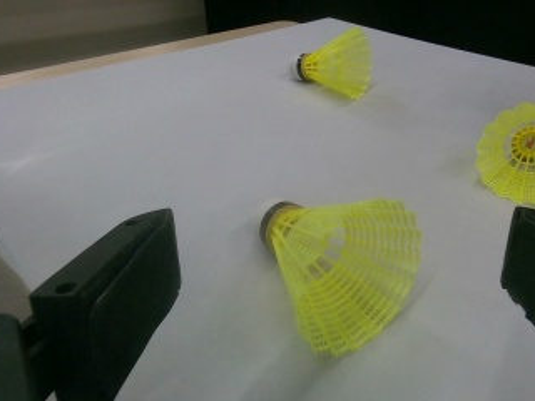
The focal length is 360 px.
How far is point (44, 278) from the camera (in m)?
0.17
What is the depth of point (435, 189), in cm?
24.7
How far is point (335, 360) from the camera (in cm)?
14.8
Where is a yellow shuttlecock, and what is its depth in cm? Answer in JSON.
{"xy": [345, 246], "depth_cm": 18.0}
